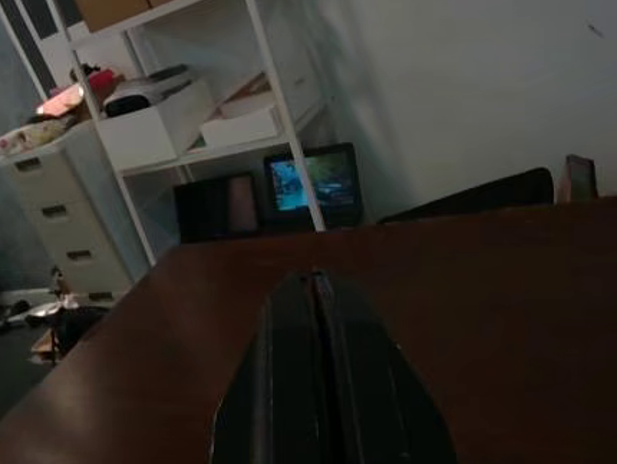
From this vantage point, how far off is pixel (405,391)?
around 77 millimetres
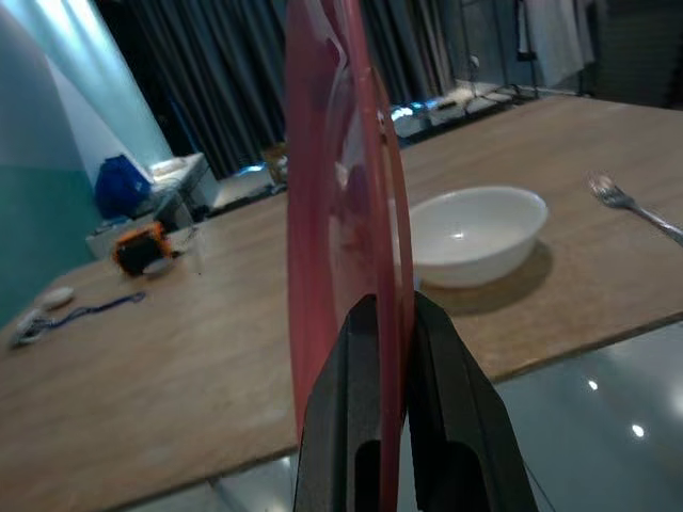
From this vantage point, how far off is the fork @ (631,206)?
around 397 millimetres
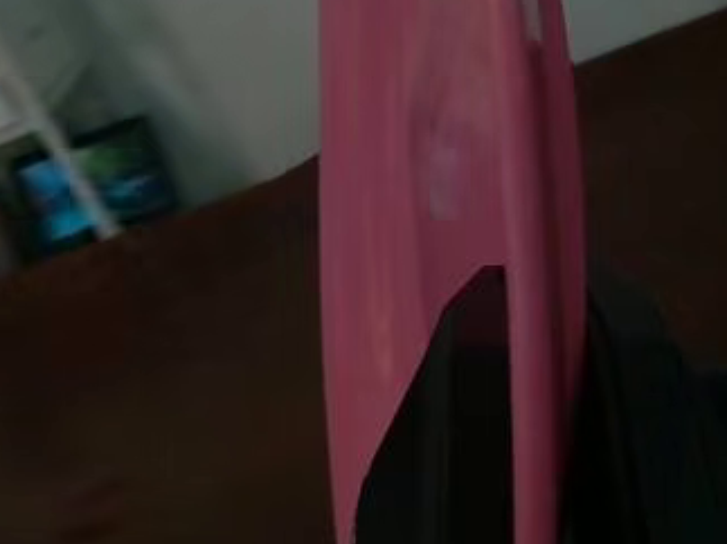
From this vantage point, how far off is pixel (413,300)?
around 189 millimetres
